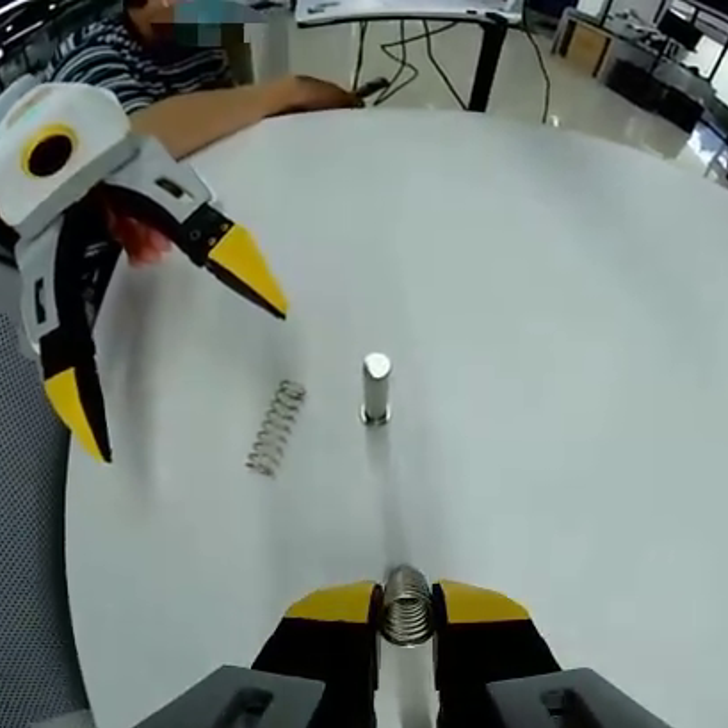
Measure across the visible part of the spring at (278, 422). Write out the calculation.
Actual span: about 5.4 cm
Opposite edges: (258, 473), (295, 384)
Span in pixels = sqrt((295 - 258)^2 + (473 - 384)^2) = 96 px
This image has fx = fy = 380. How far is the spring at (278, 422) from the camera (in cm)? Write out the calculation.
Distance = focal length * actual span / span in pixels = 380 * 5.4 / 96 = 21.4 cm
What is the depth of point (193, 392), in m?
0.206
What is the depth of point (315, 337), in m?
0.222
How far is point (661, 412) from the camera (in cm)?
21.8
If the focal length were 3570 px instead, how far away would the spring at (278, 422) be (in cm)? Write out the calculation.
Distance = focal length * actual span / span in pixels = 3570 * 5.4 / 96 = 200.8 cm
